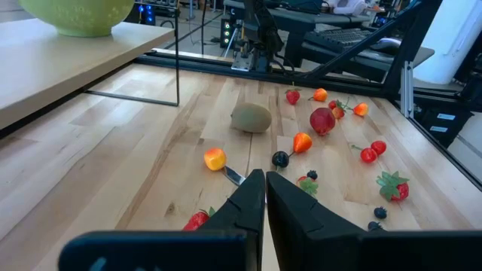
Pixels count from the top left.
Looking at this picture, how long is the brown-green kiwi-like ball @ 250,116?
7.1 cm

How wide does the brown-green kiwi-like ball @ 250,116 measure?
5.0 cm

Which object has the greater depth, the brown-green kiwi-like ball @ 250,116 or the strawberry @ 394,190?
the brown-green kiwi-like ball

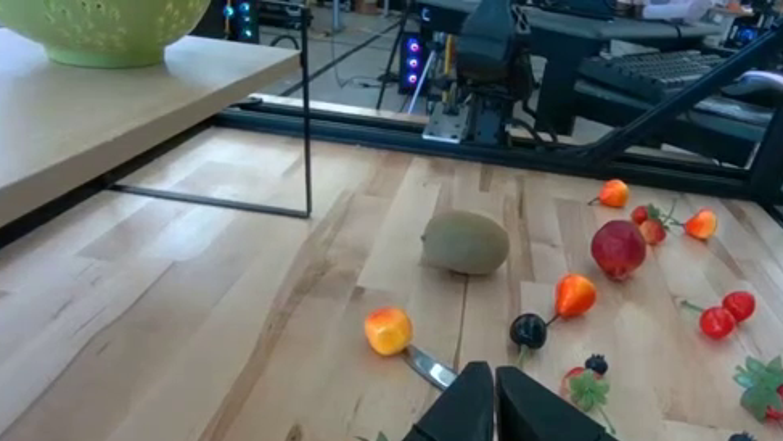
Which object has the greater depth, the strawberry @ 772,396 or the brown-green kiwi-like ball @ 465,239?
the brown-green kiwi-like ball

